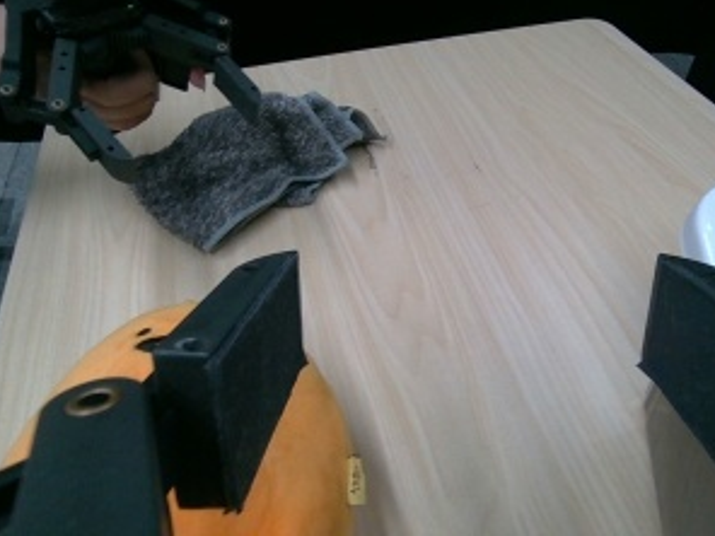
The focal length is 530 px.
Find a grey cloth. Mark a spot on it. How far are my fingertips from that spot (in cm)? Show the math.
Where the fingertips would meet: at (464, 277), depth ≈ 11.2 cm
Grey cloth: at (240, 167), depth ≈ 38.7 cm
Forward = object depth - fingertip depth = 38.7 - 11.2 = 27.5 cm
Right of the fingertips ≈ -14.3 cm
Down from the fingertips ≈ -6.5 cm
Distance = √(forward² + right² + down²) = √(27.5² + (-14.3)² + (-6.5)²) = 31.7 cm
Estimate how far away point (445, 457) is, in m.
0.27
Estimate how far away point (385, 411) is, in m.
0.29
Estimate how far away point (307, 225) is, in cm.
38.5
